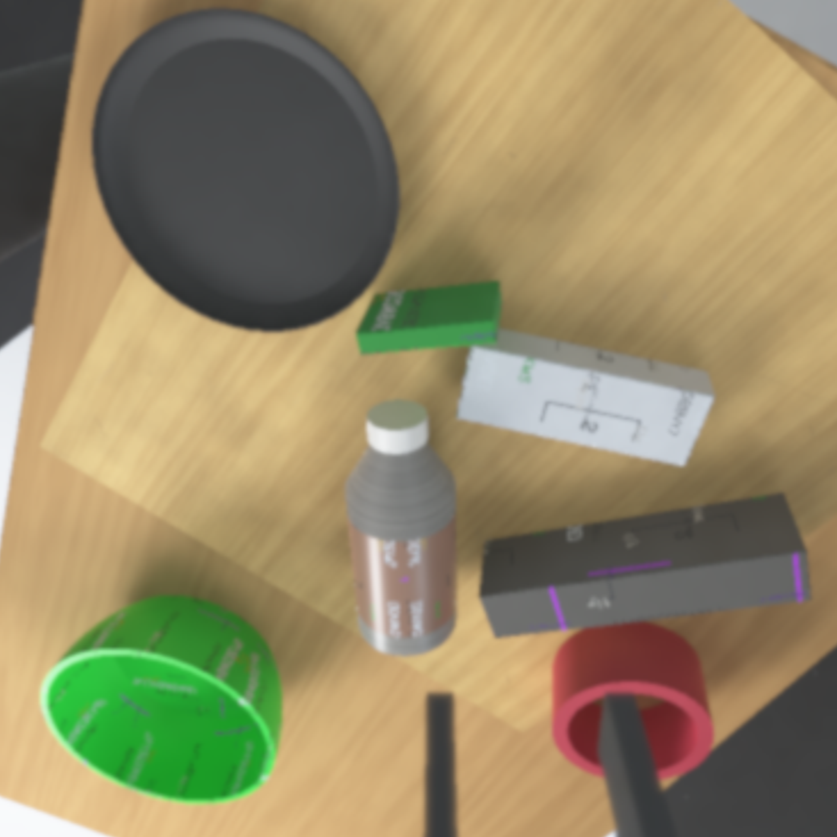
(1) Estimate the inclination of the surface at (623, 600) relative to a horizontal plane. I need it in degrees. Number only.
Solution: 0
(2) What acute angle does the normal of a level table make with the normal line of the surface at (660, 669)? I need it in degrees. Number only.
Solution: 90
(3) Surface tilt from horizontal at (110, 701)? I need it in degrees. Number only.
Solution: 70
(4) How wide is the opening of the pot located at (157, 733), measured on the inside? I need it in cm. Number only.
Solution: 14.8
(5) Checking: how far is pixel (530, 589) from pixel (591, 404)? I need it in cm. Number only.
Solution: 10.7
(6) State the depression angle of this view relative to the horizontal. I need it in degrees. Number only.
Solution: 57
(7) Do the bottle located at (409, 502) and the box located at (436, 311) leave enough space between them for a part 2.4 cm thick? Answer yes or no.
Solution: yes
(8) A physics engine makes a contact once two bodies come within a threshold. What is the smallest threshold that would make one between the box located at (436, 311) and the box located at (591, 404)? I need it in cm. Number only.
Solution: 1.0
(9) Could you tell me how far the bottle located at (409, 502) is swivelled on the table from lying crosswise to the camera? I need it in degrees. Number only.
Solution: 88
